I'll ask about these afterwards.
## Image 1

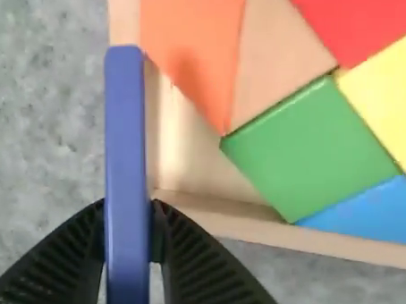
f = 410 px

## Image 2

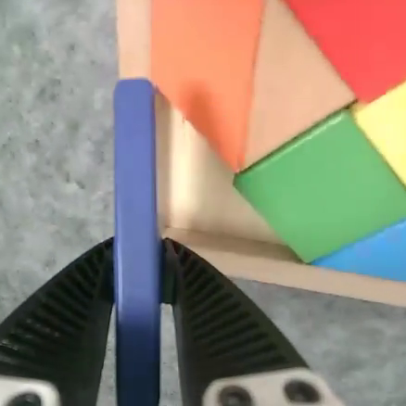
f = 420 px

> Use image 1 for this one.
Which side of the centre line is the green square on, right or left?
Right
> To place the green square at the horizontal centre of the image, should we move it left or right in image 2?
Left
